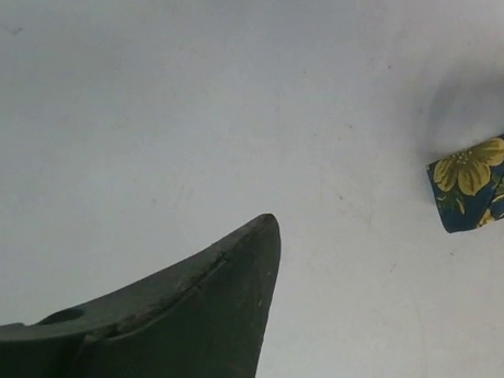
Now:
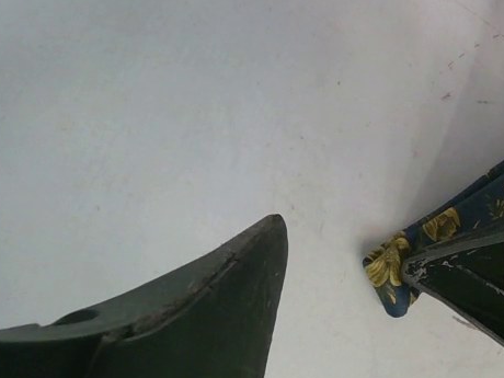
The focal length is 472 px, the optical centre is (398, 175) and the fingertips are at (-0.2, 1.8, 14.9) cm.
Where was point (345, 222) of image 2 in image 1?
[394, 214]
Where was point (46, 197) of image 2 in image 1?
[107, 191]
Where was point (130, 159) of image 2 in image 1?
[182, 153]
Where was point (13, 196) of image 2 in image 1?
[79, 191]
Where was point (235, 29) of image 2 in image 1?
[279, 16]
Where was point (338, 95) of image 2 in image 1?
[388, 80]
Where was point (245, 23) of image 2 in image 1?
[291, 9]
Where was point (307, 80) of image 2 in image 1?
[355, 65]
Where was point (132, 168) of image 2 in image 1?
[183, 162]
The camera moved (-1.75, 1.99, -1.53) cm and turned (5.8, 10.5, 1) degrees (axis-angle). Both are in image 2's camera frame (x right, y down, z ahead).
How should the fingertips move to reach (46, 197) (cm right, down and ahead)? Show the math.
In image 1: (107, 191)
Lens distortion: small
With the camera's turn undone = (107, 191) rotated by (-5.8, -10.5, -1) degrees = (-32, 252)
Shift in x = -32 - 46 = -78 px
Pixels from centre = -32 - 398 = -430 px
Depth = (focal length · move right - pixels from centre · move ahead) / shift = (472 · (-1.75) - (-430) · (-1.53)) / (-78) = (-826 - 657.9) / (-78) = -1483.9 / (-78) = 19.0 cm
Right of the camera ≈ -14.4 cm
Down from the camera ≈ 0.9 cm
From the fingertips = (right, down, depth) - fingertips = (-14.4, 0.9, 19.0) - (-0.2, 1.8, 14.9) = (-14.2, -0.9, 4.1) cm
Between the fingers? no
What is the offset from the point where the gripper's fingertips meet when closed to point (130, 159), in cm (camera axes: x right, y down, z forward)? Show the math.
In image 1: (182, 153)
Lens distortion: small
With the camera's turn undone = (182, 153) rotated by (-5.8, -10.5, -1) degrees = (66, 206)
Shift in x = 66 - 130 = -64 px
Pixels from centre = 66 - 398 = -332 px
Depth = (focal length · move right - pixels from centre · move ahead) / shift = (472 · (-1.75) - (-332) · (-1.53)) / (-64) = (-826 - 507.96) / (-64) = -1333.96 / (-64) = 20.8 cm
Right of the camera = (x - centre x) · depth / focal length = (130 - 398) · 20.8 / 472 = -11.8 cm
Down from the camera = (y - centre y) · depth / focal length = (159 - 175) · 20.8 / 472 = -0.7 cm
From the fingertips = (right, down, depth) - fingertips = (-11.8, -0.7, 20.8) - (-0.2, 1.8, 14.9) = (-11.6, -2.5, 5.9) cm
Between the fingers? no
